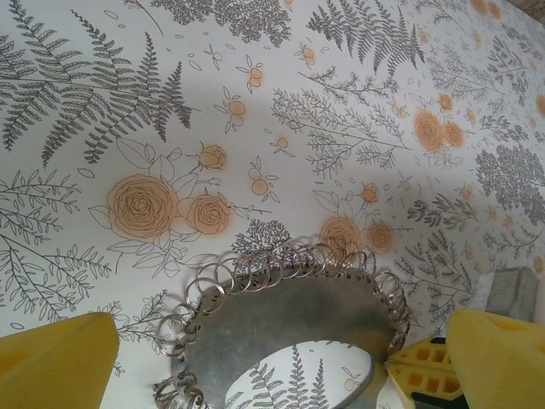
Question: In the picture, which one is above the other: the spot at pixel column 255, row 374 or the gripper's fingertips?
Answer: In the picture, the gripper's fingertips are above the spot at pixel column 255, row 374.

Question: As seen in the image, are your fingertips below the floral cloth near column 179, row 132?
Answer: Yes.

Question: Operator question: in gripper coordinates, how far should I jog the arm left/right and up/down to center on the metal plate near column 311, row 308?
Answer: Shift 2.3 centimetres right and 9.8 centimetres down.

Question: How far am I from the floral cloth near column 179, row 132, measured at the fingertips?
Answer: 16.5 centimetres away.

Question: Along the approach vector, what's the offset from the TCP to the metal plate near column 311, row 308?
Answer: Estimated 11.2 centimetres.

